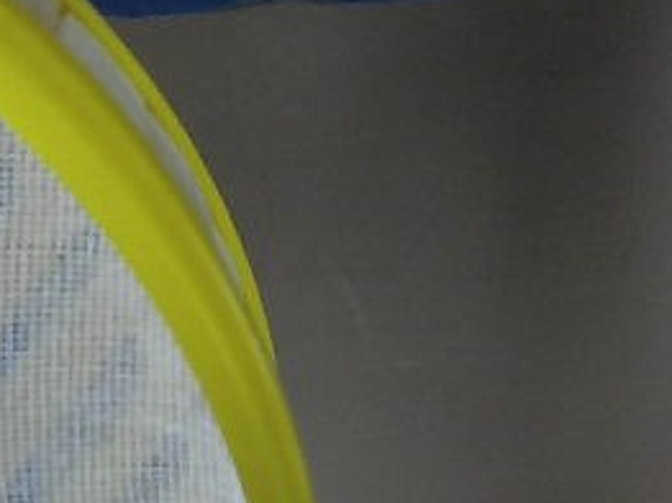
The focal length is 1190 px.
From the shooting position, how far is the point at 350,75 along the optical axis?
36.9 cm

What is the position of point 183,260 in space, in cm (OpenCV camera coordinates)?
(-1.7, 0.1, 12.9)

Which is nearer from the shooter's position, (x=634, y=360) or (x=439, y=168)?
(x=439, y=168)

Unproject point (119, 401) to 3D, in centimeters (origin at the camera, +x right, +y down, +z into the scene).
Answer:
(-3.2, 2.2, 17.6)

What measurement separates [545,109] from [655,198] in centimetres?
4.7

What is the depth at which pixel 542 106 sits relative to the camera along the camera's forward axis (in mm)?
380

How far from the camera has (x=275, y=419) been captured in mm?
140

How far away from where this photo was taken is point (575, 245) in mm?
393

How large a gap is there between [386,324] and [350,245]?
2.9cm

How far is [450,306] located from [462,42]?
85mm

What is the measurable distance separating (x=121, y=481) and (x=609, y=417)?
261mm

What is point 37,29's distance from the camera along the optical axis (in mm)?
121

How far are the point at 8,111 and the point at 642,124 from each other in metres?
0.296

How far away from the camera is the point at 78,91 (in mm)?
122

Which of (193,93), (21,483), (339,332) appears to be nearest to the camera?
(21,483)

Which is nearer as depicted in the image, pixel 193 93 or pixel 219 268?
pixel 219 268

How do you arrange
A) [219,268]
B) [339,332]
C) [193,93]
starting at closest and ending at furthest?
[219,268] < [193,93] < [339,332]

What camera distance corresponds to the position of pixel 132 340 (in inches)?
6.77

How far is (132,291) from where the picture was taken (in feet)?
0.554

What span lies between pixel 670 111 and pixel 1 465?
0.267 m

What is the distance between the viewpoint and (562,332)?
0.400m

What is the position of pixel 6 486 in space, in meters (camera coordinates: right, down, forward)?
(-0.051, 0.037, 0.184)

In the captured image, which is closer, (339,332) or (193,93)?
(193,93)
